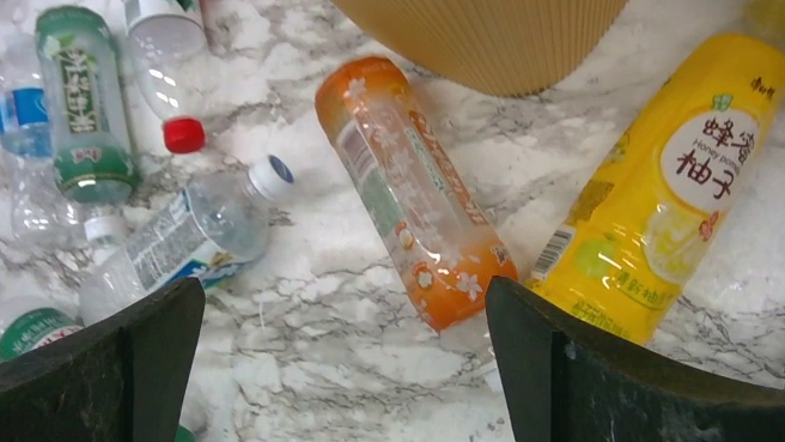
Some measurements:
**Question:** Viewing this image upside down (turned, not mirrored), which side of the green-capped bottle at pixel (95, 167) is the orange bottle at pixel (437, 232) on, right or left?
**Answer:** Left

**Question:** To centre the red cap at pixel (183, 128) in the photo, should the camera be panned right or left?
**Answer:** Left

**Question:** Imagine looking back at the camera from the far side of the scene. Would the orange bottle at pixel (437, 232) be on your left or right compared to the red cap at pixel (183, 128)?
**Answer:** Left

